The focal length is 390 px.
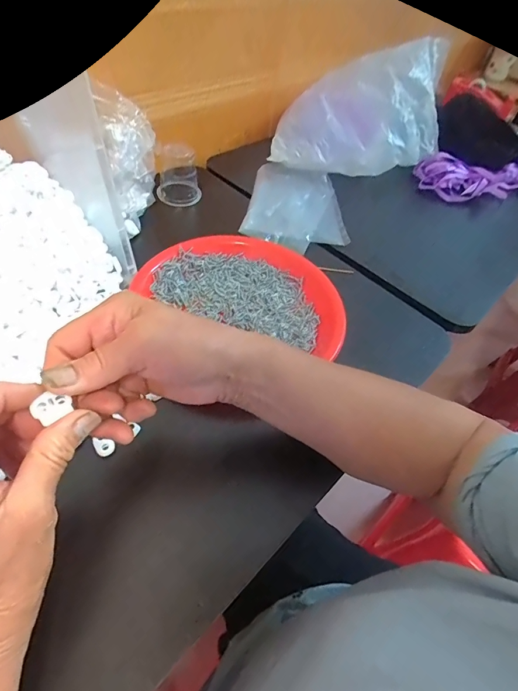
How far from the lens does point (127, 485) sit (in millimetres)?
348

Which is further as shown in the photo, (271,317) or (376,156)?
(376,156)

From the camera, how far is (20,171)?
415 millimetres

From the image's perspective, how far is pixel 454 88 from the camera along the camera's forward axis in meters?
0.957

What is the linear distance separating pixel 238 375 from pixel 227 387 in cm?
1.2

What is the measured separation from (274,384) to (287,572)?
0.284 metres

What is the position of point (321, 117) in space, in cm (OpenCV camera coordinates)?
(9.8, -36.1, 61.1)

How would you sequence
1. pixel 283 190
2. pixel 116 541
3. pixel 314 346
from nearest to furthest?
pixel 116 541
pixel 314 346
pixel 283 190

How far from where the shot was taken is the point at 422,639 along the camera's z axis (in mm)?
221

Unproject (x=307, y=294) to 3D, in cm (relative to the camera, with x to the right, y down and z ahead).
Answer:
(5.8, -6.1, 46.2)

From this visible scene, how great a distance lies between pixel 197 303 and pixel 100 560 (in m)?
0.260

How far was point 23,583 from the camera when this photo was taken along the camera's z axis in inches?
7.52

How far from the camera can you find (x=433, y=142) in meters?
0.685

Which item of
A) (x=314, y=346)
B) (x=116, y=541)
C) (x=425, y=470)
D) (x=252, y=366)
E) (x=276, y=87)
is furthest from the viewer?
(x=276, y=87)

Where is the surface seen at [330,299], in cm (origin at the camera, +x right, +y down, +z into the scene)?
(8.1, -5.2, 44.1)

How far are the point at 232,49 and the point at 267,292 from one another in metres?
0.475

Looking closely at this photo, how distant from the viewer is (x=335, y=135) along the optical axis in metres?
0.609

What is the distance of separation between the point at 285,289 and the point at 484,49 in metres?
1.095

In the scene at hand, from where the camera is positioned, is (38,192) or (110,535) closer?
(110,535)

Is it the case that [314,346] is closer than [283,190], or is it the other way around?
[314,346]

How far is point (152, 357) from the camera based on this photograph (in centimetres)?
23.1

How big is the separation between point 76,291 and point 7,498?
262mm

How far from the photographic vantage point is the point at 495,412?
4.368ft
